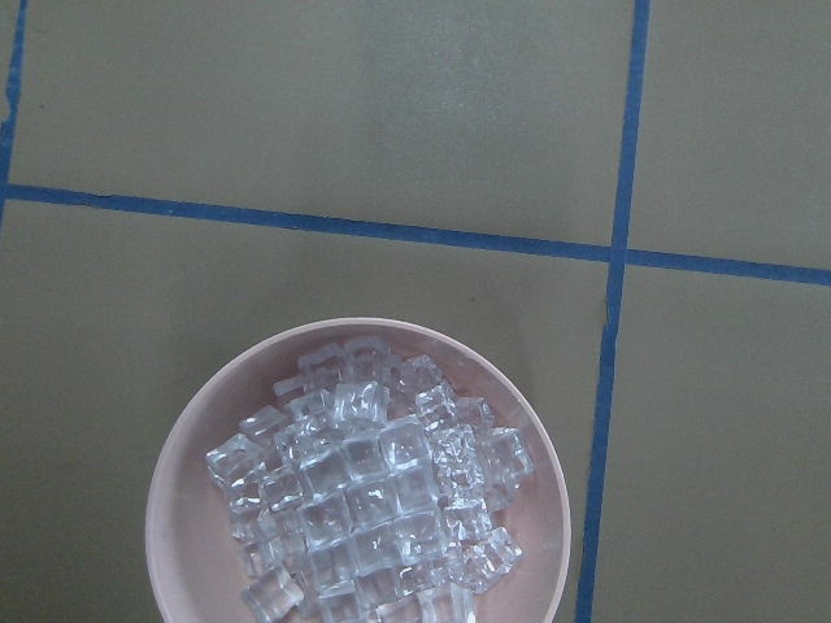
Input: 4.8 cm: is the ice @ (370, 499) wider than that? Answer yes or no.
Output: No
